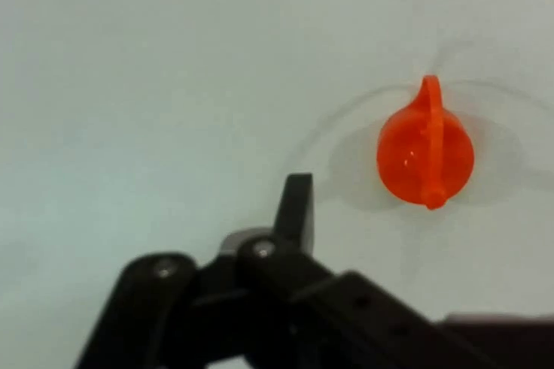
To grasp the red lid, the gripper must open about 42 millimeters.
